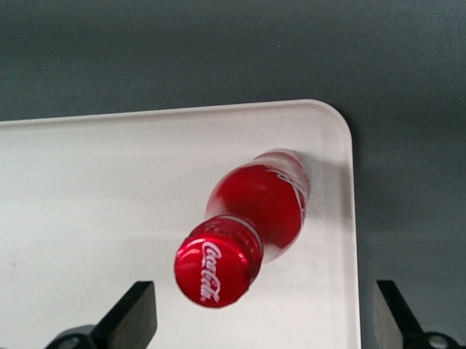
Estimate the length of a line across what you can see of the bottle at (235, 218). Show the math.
Physical size ≈ 4.6 cm
Endpoints: (210, 195), (275, 257)
Size in the image = √((275 - 210)² + (257 - 195)²) = 90 px
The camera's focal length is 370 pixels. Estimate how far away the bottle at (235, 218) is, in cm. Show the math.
Depth = focal length · physical size / size in the image = 370 · 4.6 / 90 = 18.9 cm
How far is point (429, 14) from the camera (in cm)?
28.1
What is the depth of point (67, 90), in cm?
31.3
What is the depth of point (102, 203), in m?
0.320
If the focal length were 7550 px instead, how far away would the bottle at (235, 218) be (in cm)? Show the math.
Depth = focal length · physical size / size in the image = 7550 · 4.6 / 90 = 385.9 cm
